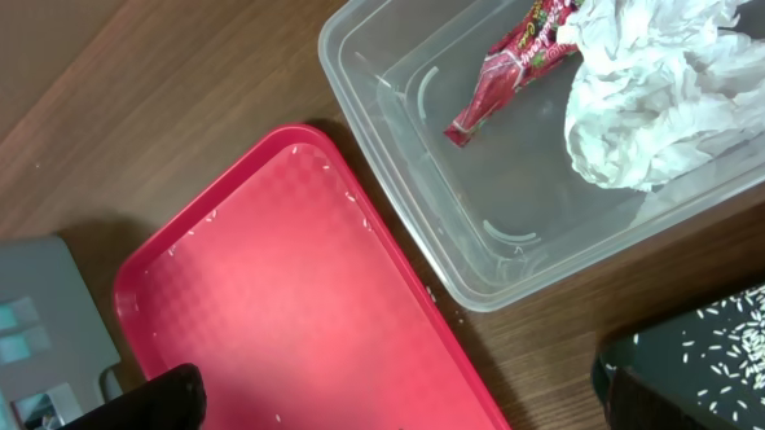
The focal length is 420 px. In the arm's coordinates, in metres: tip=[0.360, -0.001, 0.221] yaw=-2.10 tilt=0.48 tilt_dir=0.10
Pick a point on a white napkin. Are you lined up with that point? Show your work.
White napkin: at (668, 78)
Spot straight below the gripper: (483, 285)
Gap right in the picture ≈ 0.103 m
Gap up in the picture ≈ 0.121 m
Picture right, in the arm's axes = (cos(yaw), sin(yaw)) = (cos(-2.10), sin(-2.10)) = (-0.505, -0.863)
Picture up, in the arm's axes = (-sin(yaw), cos(yaw)) = (0.863, -0.505)
Move = gap right × picture right + gap up × picture up = 0.103 × (-0.505, -0.863) + 0.121 × (0.863, -0.505) = (0.052, -0.150) m
Goal = tip + move = (0.360, -0.001) + (0.052, -0.150) = (0.412, -0.151) m
Length of the move = √(0.052² + (-0.150)²) = 0.159 m
Lined up (within 0.02 m)? 0.159 ≥ 0.02, so no
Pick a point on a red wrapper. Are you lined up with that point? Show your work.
Red wrapper: at (514, 58)
Spot straight below the gripper: (483, 285)
Gap right in the picture ≈ 0.011 m
Gap up in the picture ≈ 0.143 m
Picture right, in the arm's axes = (cos(yaw), sin(yaw)) = (cos(-2.10), sin(-2.10)) = (-0.505, -0.863)
Picture up, in the arm's axes = (-sin(yaw), cos(yaw)) = (0.863, -0.505)
Move = gap right × picture right + gap up × picture up = 0.011 × (-0.505, -0.863) + 0.143 × (0.863, -0.505) = (0.118, -0.082) m
Goal = tip + move = (0.360, -0.001) + (0.118, -0.082) = (0.478, -0.083) m
Length of the move = √(0.118² + (-0.082)²) = 0.144 m
Lined up (within 0.02 m)? 0.144 ≥ 0.02, so no
